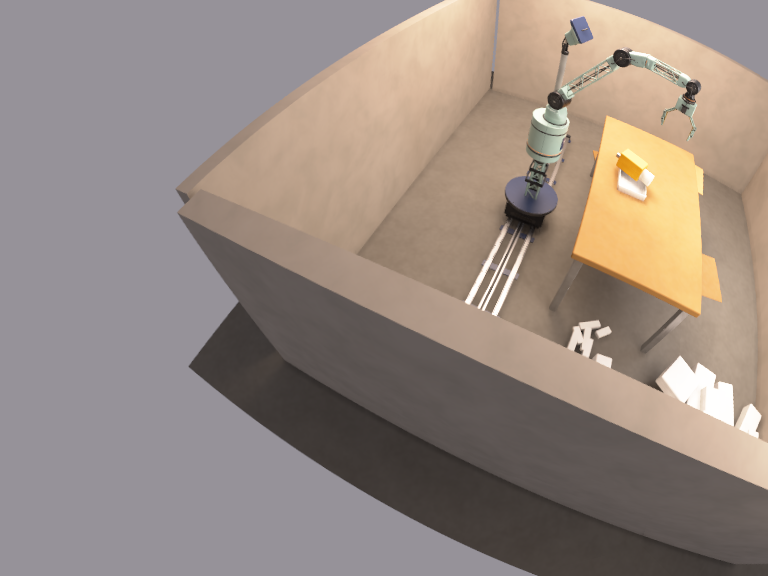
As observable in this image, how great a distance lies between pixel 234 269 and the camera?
1567 millimetres

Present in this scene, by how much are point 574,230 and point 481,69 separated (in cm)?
244.1

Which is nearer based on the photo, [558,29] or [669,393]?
[669,393]

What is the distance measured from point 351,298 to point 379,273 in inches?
4.67

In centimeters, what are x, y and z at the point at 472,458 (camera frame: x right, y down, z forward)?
(53.1, 102.3, 208.0)

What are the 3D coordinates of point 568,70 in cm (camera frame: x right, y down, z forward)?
(231.1, -272.4, 382.3)

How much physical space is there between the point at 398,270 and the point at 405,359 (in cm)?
188.9

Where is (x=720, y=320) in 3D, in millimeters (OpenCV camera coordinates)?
(3134, 303, 2546)

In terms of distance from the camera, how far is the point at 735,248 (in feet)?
9.675

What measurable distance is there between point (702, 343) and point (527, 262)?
1.807 metres

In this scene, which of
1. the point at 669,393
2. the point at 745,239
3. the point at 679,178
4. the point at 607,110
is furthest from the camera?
the point at 607,110

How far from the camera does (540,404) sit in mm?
985

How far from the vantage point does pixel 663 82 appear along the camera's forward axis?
3.161 metres

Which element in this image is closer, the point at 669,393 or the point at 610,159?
the point at 669,393

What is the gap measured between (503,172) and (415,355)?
3.094 metres

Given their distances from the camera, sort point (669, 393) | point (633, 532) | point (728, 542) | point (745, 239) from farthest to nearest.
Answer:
point (745, 239), point (669, 393), point (633, 532), point (728, 542)

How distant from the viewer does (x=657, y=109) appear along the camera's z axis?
3467mm

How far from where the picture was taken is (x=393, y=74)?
2.508m

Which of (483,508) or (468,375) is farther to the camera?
(483,508)

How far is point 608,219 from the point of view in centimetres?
230.5

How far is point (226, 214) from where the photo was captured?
1371 millimetres

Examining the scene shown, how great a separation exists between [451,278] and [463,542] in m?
1.980

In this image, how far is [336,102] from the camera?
211.4cm
